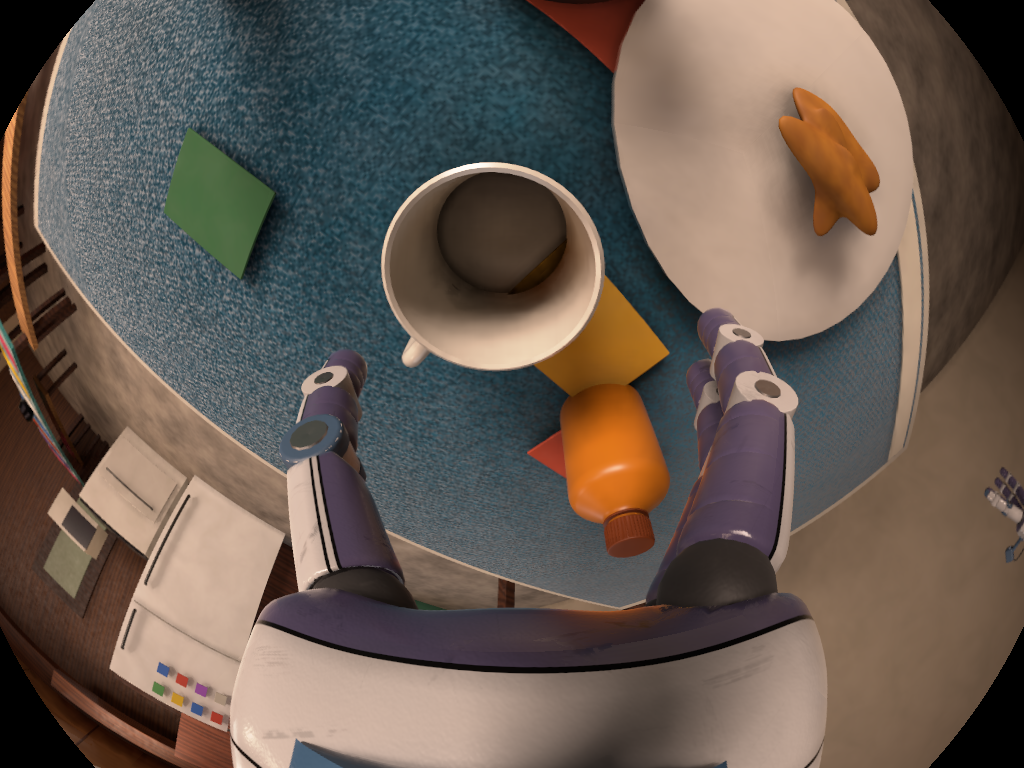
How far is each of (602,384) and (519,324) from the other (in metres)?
0.116

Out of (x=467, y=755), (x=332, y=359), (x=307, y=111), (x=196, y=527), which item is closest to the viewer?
(x=467, y=755)

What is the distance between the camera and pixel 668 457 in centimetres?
35.9

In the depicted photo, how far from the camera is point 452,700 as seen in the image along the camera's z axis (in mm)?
20

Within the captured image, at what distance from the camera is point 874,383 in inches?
11.15

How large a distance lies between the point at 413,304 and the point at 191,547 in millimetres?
3203

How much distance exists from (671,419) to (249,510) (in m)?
3.263

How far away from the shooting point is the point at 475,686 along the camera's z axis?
0.022 metres

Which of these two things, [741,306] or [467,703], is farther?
[741,306]

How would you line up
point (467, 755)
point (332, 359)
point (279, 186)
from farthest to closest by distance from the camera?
1. point (279, 186)
2. point (332, 359)
3. point (467, 755)

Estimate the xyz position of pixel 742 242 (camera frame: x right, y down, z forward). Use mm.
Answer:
(160, -98, 185)

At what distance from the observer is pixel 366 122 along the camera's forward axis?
0.167 meters

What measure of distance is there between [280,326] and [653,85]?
0.346 metres

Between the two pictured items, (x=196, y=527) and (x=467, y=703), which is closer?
(x=467, y=703)

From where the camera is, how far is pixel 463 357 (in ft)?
0.563

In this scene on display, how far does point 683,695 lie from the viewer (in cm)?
1.9

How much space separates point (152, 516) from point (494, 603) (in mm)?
3457

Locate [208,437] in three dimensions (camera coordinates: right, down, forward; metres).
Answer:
(-2.030, 0.358, 1.628)

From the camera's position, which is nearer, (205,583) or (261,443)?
(261,443)

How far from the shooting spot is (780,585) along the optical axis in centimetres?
160.5

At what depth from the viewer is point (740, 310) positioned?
0.220 meters

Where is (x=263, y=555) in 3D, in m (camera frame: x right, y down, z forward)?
(-2.118, 1.462, 2.110)

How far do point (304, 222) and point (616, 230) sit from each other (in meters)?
0.233
